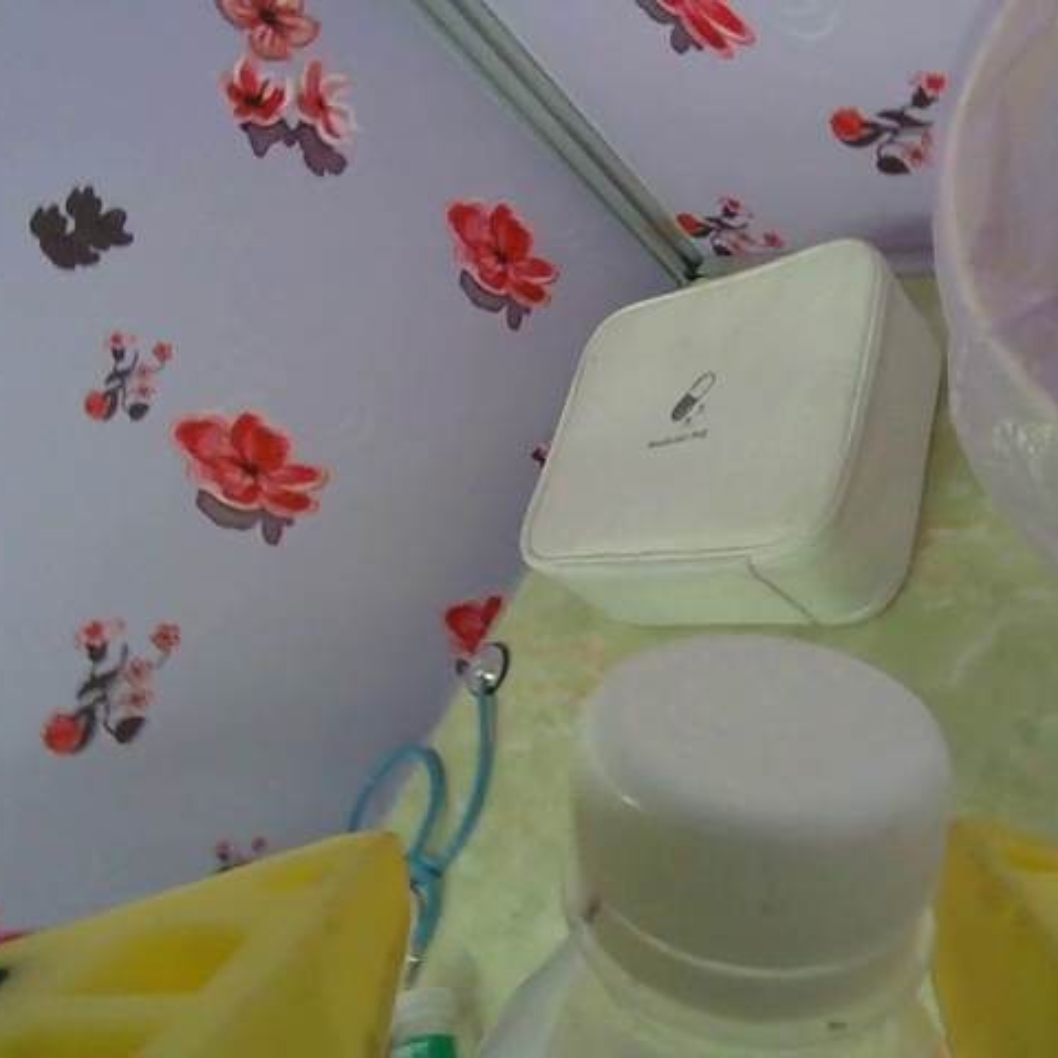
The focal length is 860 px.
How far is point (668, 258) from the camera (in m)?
0.831
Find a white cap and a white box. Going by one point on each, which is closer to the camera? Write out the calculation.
White cap: pixel (763, 783), depth ≈ 8.1 cm
White box: pixel (739, 457), depth ≈ 50.9 cm
Comparison: 8.1 < 50.9
Closer to the camera: white cap
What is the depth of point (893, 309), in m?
0.506
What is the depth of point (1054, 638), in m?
0.437
